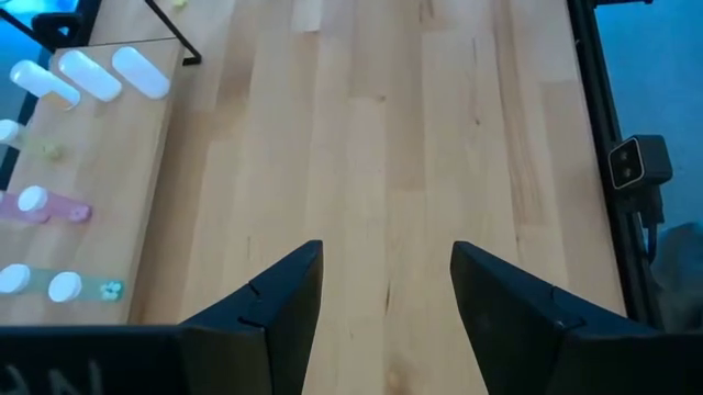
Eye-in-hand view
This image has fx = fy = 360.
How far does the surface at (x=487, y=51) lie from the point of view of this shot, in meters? The camera is 0.458 meters from the surface at (x=487, y=51).
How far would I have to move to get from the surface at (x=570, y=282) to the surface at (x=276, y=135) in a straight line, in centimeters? Approximately 37.9 centimeters.
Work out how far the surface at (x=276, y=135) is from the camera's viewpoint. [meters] 0.463 meters, roughly.
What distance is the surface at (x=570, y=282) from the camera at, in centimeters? About 36.0 centimeters from the camera.
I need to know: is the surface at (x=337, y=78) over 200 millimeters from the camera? Yes.
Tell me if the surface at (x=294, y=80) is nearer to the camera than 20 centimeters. No.
